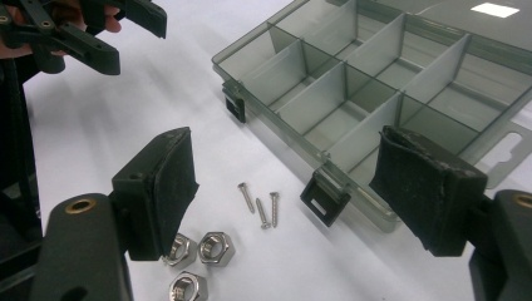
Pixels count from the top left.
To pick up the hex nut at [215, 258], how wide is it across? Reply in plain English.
The physical width of the hex nut at [215, 258] comes out to 23 millimeters.
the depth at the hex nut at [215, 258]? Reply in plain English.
The hex nut at [215, 258] lies at roughly 170 millimeters from the camera.
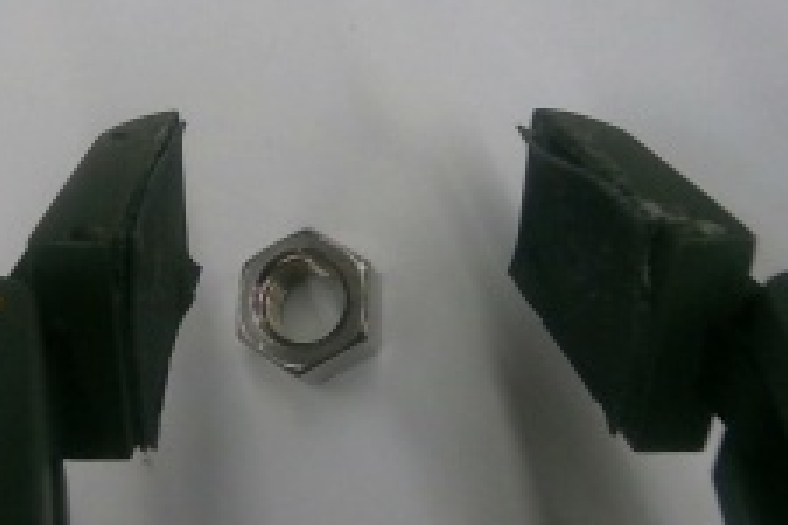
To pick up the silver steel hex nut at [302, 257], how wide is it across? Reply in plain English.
The physical width of the silver steel hex nut at [302, 257] comes out to 20 millimeters.
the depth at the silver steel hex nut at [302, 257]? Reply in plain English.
The silver steel hex nut at [302, 257] lies at roughly 118 millimeters from the camera.
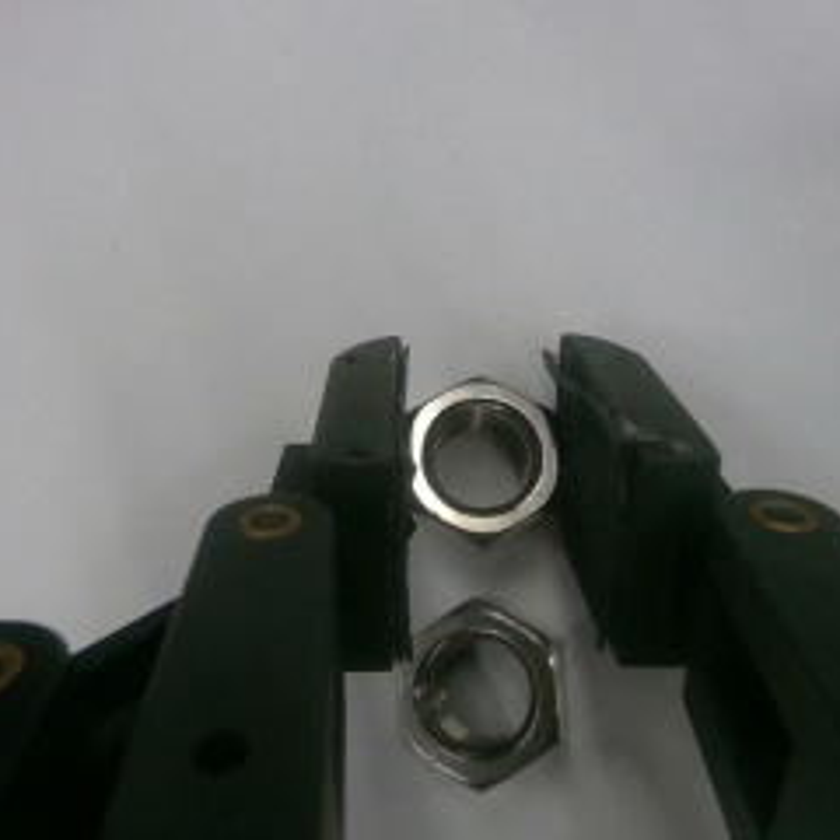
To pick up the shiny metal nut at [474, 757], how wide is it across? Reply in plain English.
The physical width of the shiny metal nut at [474, 757] comes out to 19 millimeters.
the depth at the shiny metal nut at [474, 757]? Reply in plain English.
The shiny metal nut at [474, 757] lies at roughly 89 millimeters from the camera.
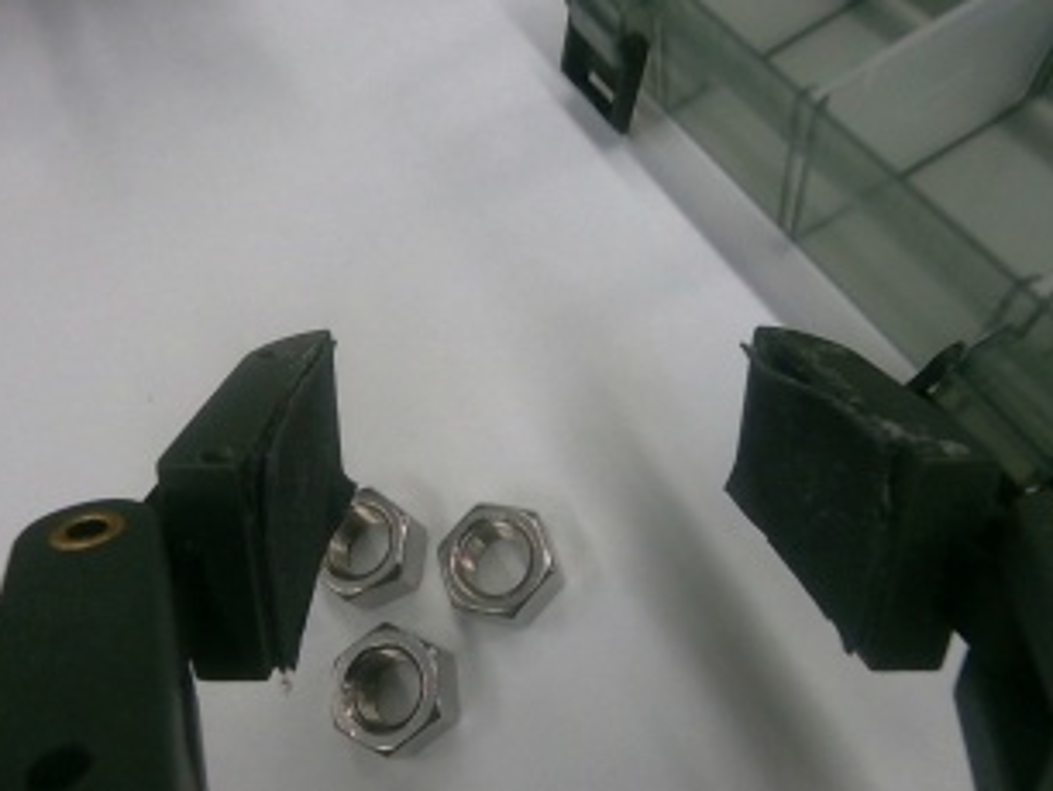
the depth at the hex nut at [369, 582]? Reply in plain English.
The hex nut at [369, 582] lies at roughly 139 millimeters from the camera.
